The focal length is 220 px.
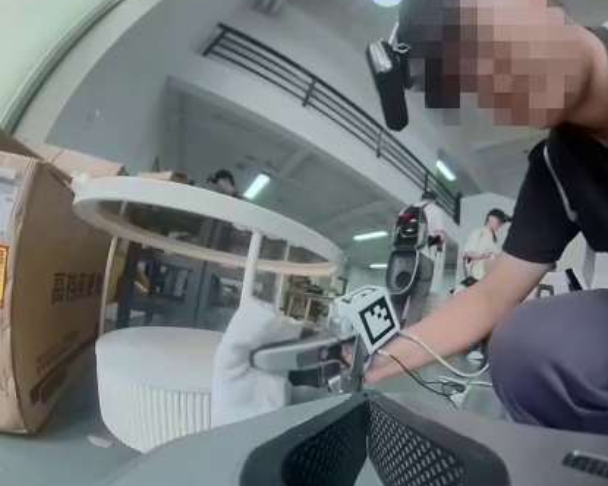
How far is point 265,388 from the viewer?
8.95 inches

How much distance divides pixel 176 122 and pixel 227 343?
4444mm

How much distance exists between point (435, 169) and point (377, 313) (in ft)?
20.964

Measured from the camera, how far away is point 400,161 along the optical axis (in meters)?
4.475

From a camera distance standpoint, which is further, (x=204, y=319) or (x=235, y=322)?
(x=204, y=319)

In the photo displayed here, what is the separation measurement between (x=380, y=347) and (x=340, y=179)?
4.327 metres

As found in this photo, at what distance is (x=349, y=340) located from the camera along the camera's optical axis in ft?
0.819

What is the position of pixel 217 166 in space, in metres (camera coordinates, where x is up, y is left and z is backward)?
(1.689, 1.905, -4.841)

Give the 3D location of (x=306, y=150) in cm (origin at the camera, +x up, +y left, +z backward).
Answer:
(146.6, -1.1, -345.9)

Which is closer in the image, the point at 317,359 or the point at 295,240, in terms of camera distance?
the point at 317,359

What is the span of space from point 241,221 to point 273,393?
0.673 feet

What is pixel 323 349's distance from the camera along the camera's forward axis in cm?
24.1

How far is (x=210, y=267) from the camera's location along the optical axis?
1.213 metres

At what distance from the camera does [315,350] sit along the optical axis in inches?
9.36

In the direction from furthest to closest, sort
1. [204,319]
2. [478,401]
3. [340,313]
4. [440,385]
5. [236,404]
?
[204,319], [440,385], [478,401], [340,313], [236,404]

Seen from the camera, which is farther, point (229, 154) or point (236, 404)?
point (229, 154)

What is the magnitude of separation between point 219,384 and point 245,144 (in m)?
4.356

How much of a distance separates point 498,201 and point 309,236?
657.3cm

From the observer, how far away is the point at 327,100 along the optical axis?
3.622 metres

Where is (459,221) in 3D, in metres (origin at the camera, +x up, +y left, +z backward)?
(0.774, -4.417, -5.404)

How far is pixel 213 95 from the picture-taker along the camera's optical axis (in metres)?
2.589

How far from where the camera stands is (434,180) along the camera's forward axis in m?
5.134

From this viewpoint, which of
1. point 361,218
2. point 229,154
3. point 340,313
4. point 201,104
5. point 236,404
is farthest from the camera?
point 361,218
